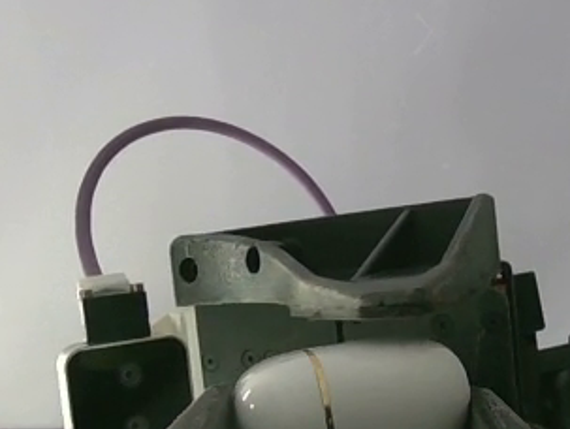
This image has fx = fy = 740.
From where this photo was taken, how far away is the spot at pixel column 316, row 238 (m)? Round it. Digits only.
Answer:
0.22
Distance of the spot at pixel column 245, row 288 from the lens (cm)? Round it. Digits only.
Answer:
21
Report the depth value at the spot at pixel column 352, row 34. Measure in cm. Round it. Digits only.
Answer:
69
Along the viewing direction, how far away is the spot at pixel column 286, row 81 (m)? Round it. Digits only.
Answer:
0.71
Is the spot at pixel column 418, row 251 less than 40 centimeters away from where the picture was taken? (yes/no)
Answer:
Yes.
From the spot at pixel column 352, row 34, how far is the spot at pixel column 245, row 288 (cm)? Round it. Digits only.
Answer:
51
